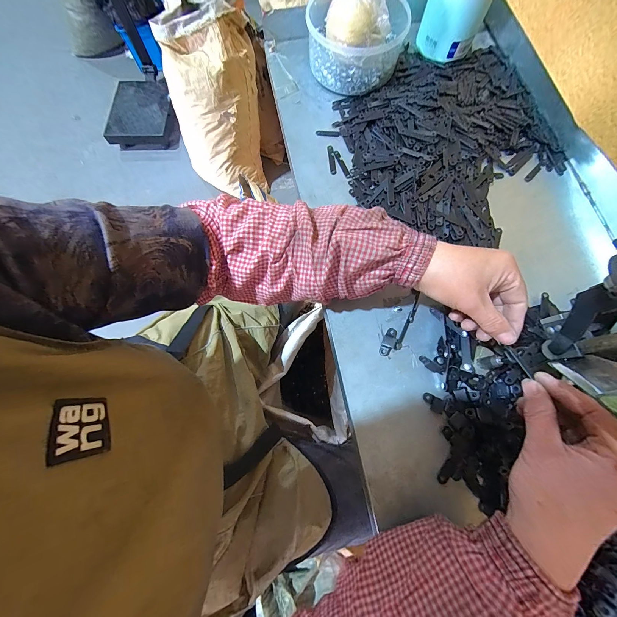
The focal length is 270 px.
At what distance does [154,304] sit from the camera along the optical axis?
0.255 m

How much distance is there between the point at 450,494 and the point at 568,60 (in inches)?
62.63

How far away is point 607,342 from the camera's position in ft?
0.559

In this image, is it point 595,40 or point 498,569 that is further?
point 595,40

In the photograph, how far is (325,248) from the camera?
260mm

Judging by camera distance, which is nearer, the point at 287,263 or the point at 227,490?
the point at 287,263

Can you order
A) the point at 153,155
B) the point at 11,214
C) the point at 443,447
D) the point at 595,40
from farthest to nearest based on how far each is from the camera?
the point at 153,155, the point at 595,40, the point at 443,447, the point at 11,214

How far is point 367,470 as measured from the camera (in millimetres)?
281

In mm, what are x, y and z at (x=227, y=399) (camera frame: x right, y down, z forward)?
(-132, 149, 448)

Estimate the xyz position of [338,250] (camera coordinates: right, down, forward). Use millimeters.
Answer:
(29, -54, 252)

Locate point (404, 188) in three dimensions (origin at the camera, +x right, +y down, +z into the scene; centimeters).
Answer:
(13.1, -16.3, 36.5)

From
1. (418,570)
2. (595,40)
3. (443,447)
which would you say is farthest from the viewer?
(595,40)

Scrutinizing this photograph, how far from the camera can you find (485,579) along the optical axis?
0.183 meters

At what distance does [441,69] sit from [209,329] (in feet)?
1.974

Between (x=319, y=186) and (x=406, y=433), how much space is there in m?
0.333

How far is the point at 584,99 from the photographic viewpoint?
97.5 centimetres

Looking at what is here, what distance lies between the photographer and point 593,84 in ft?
3.100

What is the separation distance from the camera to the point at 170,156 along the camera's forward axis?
4.727ft

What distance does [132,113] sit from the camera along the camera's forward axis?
4.500 ft

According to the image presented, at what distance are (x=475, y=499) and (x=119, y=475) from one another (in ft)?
1.058

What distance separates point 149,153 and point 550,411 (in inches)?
72.84

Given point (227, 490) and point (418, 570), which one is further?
point (227, 490)

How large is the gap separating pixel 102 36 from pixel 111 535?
2.388m
